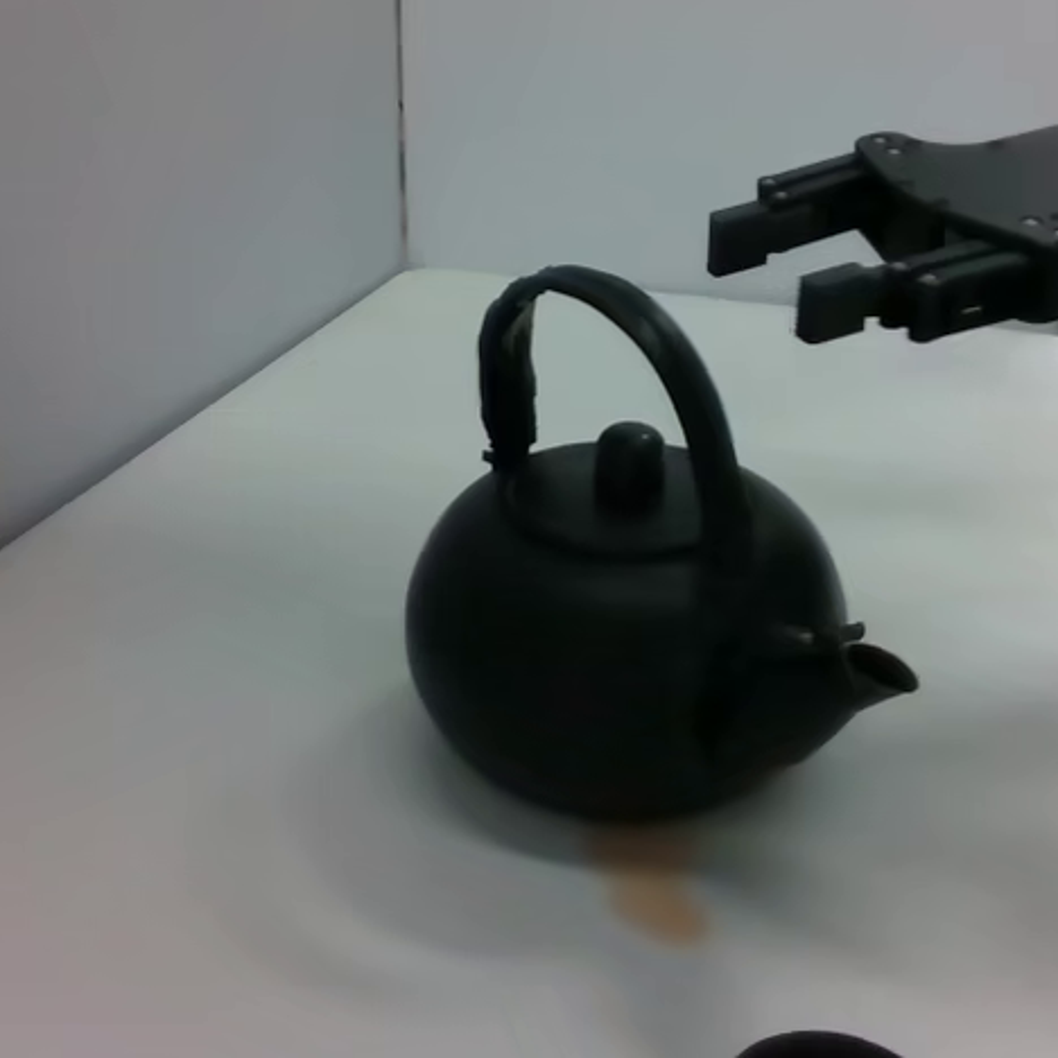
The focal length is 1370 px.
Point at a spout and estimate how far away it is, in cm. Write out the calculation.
Pixel: (880, 674)
Opposite edges: (870, 646), (887, 697)
Size in the image = sqrt((887 - 870)**2 + (697 - 646)**2) = 54 px
Physical size ~ 1.4 cm
Depth = focal length * physical size / size in the image = 1370 * 1.4 / 54 = 35.5 cm
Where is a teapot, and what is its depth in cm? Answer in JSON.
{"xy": [634, 640], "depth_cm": 35.9}
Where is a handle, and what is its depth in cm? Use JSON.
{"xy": [509, 380], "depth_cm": 41.2}
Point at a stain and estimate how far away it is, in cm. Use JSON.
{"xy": [645, 864], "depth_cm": 39.6}
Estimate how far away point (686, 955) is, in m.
0.366
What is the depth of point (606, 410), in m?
0.689
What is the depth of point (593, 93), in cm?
81.3
